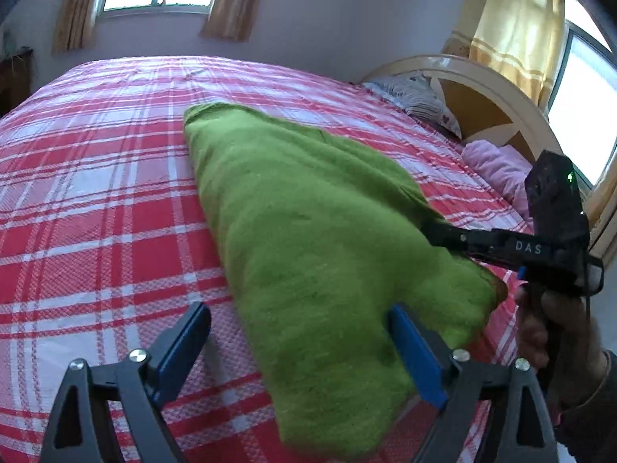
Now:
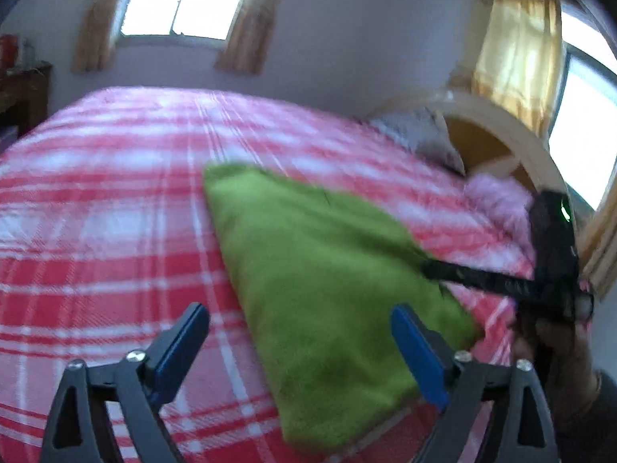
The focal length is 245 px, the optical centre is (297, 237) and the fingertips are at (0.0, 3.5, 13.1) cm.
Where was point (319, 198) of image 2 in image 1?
[315, 137]
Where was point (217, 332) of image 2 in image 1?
[193, 294]
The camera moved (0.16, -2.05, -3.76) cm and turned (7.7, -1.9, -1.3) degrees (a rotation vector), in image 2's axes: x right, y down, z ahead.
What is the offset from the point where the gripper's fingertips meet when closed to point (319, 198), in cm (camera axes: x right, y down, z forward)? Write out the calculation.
In image 1: (315, 137)
Lens distortion: too large to triangulate
Depth: about 27.7 cm
Right of the camera = (x - centre x) * depth / focal length = (319 - 297) * 27.7 / 245 = 2.5 cm
Down from the camera = (y - centre y) * depth / focal length = (198 - 237) * 27.7 / 245 = -4.4 cm
From the fingertips = (right, down, depth) - fingertips = (2.5, -4.4, 27.7) - (0.0, 3.5, 13.1) = (2.5, -7.9, 14.6) cm
Between the fingers? no
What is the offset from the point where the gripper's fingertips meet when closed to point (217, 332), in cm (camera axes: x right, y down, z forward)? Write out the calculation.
In image 1: (193, 294)
Lens distortion: small
Without the rotation = (193, 294) rotated by (-7.7, 1.9, 1.3) degrees = (197, 327)
Shift in x = 197 - 217 = -20 px
Pixels from centre = 197 - 297 = -100 px
Depth = (focal length * move right - pixels from centre * move ahead) / shift = (245 * 0.16 - (-100) * (-3.76)) / (-20) = (39.2 - 376) / (-20) = -336.8 / (-20) = 16.8 cm
Right of the camera: about -6.0 cm
Down from the camera: about 7.1 cm
From the fingertips = (right, down, depth) - fingertips = (-6.0, 7.1, 16.8) - (0.0, 3.5, 13.1) = (-6.0, 3.6, 3.7) cm
Between the fingers? no
